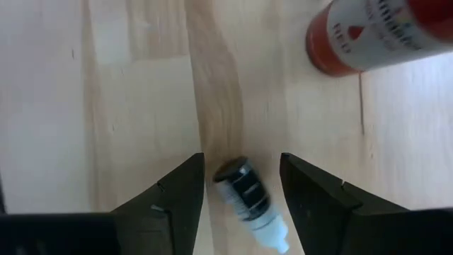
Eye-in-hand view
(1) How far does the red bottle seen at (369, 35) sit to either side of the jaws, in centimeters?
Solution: right 4
